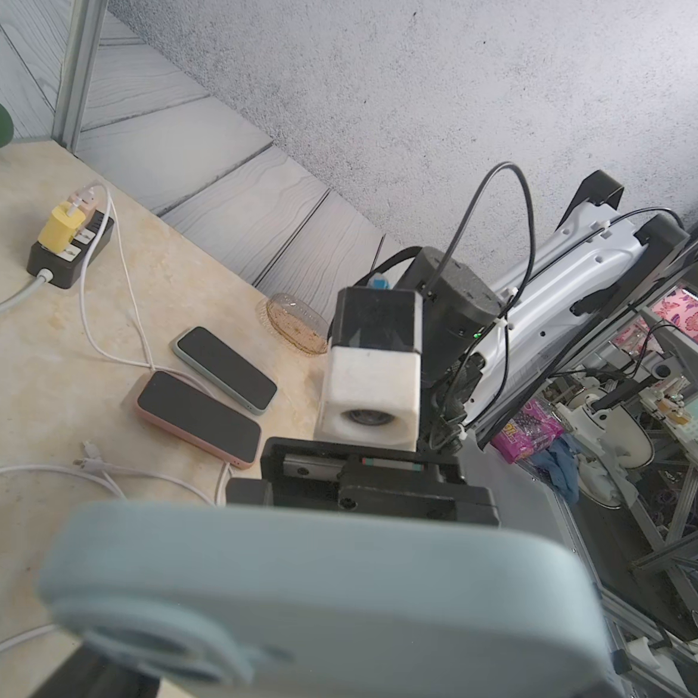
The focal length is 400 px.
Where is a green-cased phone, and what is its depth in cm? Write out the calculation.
Pixel: (224, 365)
Endpoints: (181, 335), (270, 402)
Apparent size = √((270 - 181)² + (402 - 335)²) = 111 px
Actual size ≈ 14.2 cm
Depth = focal length · actual size / apparent size = 400 · 14.2 / 111 = 51.2 cm
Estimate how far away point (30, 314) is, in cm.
41.9
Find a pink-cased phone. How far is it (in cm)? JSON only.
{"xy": [198, 418], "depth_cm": 44.7}
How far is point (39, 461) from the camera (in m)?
0.340
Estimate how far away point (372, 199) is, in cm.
91.1
